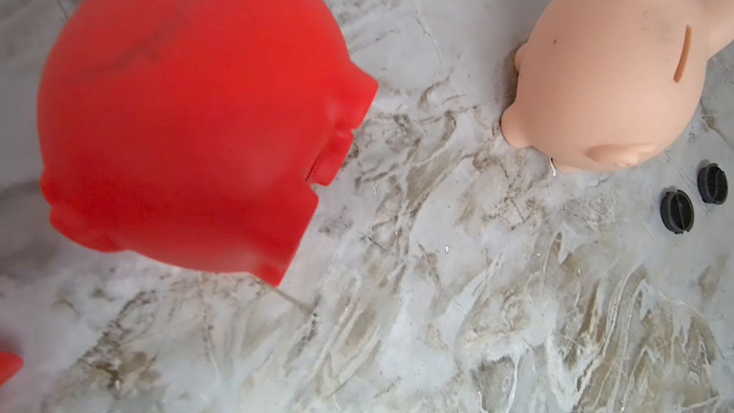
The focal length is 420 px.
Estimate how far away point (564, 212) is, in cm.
31.3
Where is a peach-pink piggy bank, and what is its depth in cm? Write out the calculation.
Position in the image: (622, 41)
Edges: (548, 6), (696, 106)
Size in pixels = sqrt((696 - 548)^2 + (106 - 6)^2) = 179 px
Actual size: about 9.9 cm
Depth = focal length * actual size / size in pixels = 420 * 9.9 / 179 = 23.2 cm
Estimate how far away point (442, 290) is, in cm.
26.2
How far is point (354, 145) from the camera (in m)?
0.248
